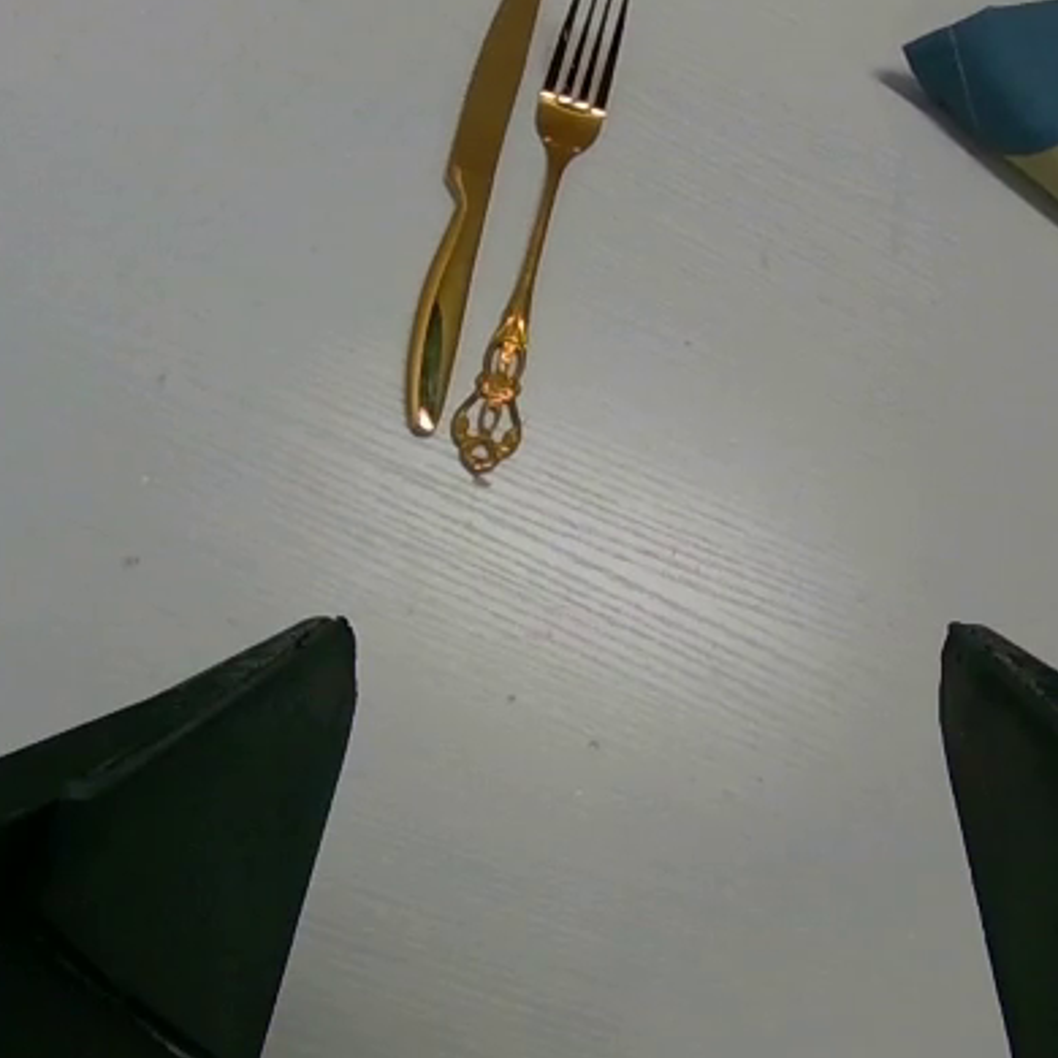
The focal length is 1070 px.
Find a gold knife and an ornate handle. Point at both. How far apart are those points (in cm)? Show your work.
Gold knife: at (503, 52), depth ≈ 42.8 cm
Ornate handle: at (486, 421), depth ≈ 39.8 cm
Difference in the image plane ≈ 15.2 cm
Depth difference = 42.8 − 39.8 = 3.0 cm
Total distance = √(difference in the image plane² + depth difference²) = √(15.2² + 3.0²) = 15.5 cm
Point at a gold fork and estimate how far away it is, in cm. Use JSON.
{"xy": [581, 69], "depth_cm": 43.7}
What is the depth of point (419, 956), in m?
0.357
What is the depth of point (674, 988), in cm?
37.8
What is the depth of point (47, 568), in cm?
34.8
